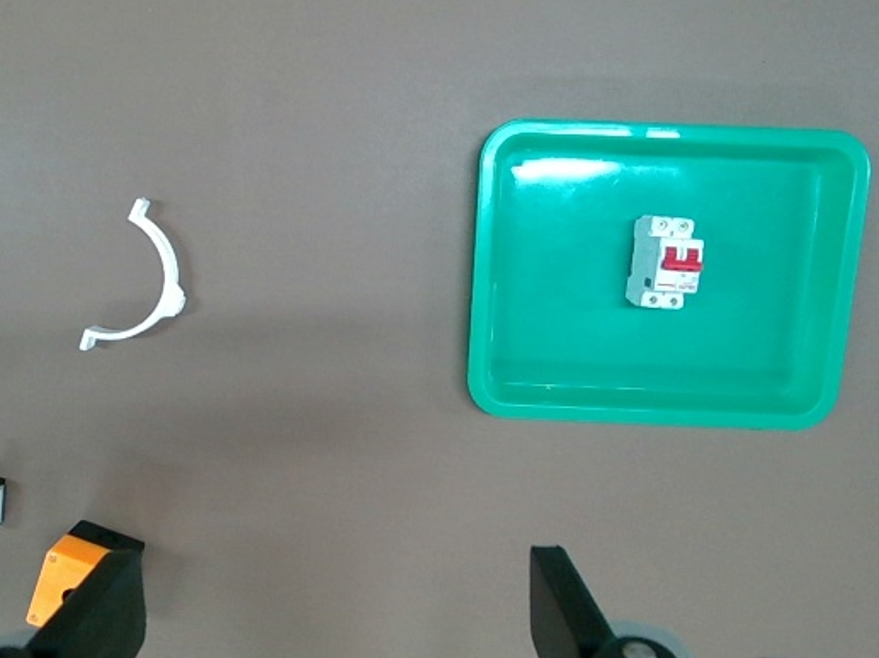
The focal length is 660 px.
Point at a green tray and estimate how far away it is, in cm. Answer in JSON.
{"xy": [747, 356], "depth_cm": 61.0}
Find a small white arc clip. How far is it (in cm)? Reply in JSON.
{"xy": [169, 305], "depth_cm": 60.6}
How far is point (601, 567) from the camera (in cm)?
64.9
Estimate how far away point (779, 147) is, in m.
0.560
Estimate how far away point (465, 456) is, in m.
0.636
